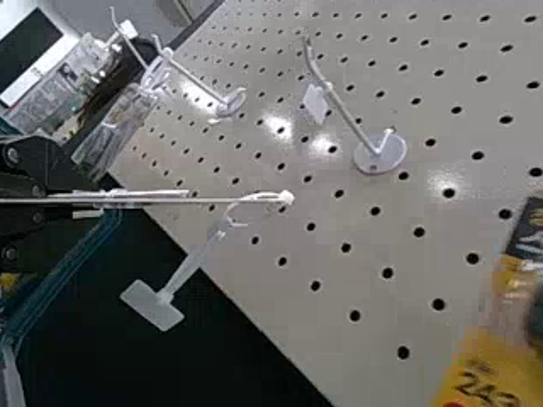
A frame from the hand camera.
Question: What's the camera depth reading for point (392, 102)? Use a full sentence.
Answer: The estimated depth of point (392, 102) from the camera is 10.7 inches.

Question: Find the distance between point (50, 85) and the camera. Use a full sentence.
Answer: From the lens, point (50, 85) is about 15.6 inches away.

Question: From the camera, how far is point (431, 229)? Use a full sentence.
Answer: By my estimate, point (431, 229) is 8.1 inches from the camera.

Question: Work out how far point (31, 41) is from the camera's viewpoint. Use a full sentence.
Answer: The photo places point (31, 41) at a depth of 169.2 inches.

Question: Camera-to-point (535, 112) range? Use a full sentence.
Answer: Point (535, 112) lies at roughly 8.6 inches from the camera.

Question: Which of the two, point (375, 211) or point (235, 41), is further from the camera? Use a full sentence.
Answer: Comparing point (375, 211) with point (235, 41), the object at greater depth is point (235, 41).

Question: What distance separates point (31, 41) from point (431, 229)? Use a full sentence.
Answer: In the real scene, point (31, 41) and point (431, 229) are separated by 215.8 inches, point to point.

